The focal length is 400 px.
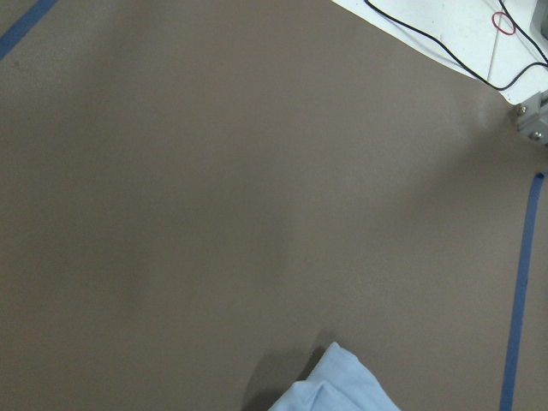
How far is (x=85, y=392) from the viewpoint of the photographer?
0.20 metres

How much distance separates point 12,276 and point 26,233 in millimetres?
23

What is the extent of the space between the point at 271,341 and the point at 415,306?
4.07 inches

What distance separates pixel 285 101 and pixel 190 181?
0.10 metres

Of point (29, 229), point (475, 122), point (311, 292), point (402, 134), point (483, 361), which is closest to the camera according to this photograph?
point (29, 229)

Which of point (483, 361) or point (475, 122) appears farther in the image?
point (475, 122)

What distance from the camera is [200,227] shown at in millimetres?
244

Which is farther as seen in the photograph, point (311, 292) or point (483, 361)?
point (483, 361)

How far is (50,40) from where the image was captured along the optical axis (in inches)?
10.05

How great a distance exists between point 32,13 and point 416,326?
325 mm

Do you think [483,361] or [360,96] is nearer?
[483,361]

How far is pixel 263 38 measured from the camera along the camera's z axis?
30.5cm

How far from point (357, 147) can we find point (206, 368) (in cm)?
18.4

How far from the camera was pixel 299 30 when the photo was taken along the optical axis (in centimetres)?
31.8

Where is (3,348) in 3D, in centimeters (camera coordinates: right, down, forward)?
(-13.4, 7.0, 19.6)

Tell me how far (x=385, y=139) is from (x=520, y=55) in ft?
1.35

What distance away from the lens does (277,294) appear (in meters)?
0.24

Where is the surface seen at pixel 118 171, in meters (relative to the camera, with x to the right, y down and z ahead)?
(-0.094, -0.022, 0.240)

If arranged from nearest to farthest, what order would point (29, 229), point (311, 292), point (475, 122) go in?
point (29, 229) < point (311, 292) < point (475, 122)

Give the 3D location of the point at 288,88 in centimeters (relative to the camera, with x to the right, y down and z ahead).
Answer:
(1.1, -8.9, 29.7)

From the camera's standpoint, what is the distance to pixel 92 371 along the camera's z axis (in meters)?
0.20

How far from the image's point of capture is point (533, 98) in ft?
1.14

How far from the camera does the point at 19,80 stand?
241 millimetres
